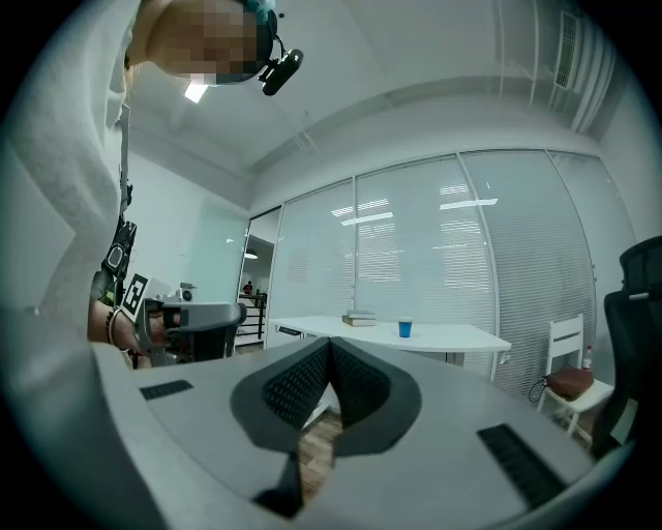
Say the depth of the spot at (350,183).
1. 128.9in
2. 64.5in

2. 64.5in

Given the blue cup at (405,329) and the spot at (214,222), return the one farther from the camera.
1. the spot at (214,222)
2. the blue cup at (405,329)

1. the spot at (214,222)

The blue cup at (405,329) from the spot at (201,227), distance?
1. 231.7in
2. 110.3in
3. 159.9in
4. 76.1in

2. 110.3in

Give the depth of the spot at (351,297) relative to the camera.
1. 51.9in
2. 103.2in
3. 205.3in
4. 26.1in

1. 51.9in

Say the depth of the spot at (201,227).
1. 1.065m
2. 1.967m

2. 1.967m

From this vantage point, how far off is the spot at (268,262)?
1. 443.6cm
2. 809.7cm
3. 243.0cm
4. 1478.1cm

3. 243.0cm

